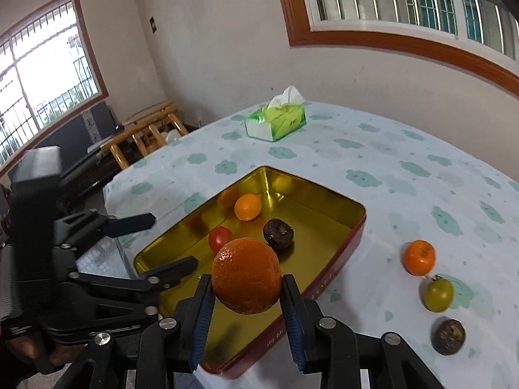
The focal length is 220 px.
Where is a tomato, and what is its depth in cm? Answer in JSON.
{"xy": [219, 236], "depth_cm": 27.5}
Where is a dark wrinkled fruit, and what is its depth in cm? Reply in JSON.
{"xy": [277, 233], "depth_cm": 26.0}
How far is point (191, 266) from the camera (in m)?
0.18
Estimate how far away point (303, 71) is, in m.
0.84
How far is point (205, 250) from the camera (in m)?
0.30
